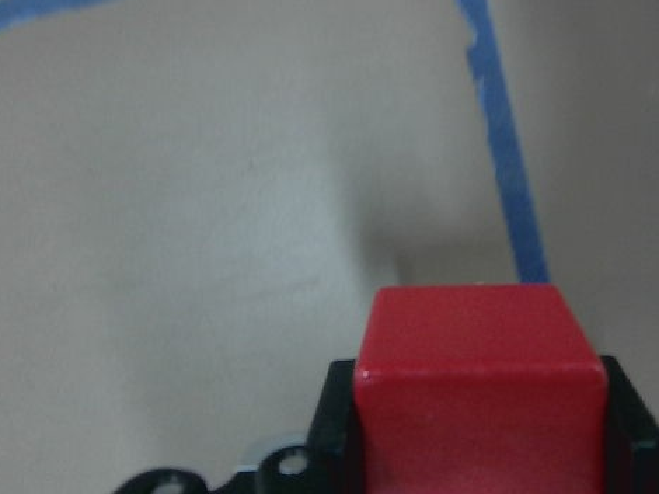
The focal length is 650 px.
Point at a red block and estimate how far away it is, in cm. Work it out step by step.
Pixel: (480, 381)
Opposite edges: (355, 389), (606, 389)
Size in the image = 606 − 355 = 251 px
True size ≈ 4.8 cm
Depth = focal length × true size / size in the image = 650 × 4.8 / 251 = 12.4 cm
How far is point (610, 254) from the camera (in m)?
0.19
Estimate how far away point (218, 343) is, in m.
0.20
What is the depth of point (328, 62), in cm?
19.1
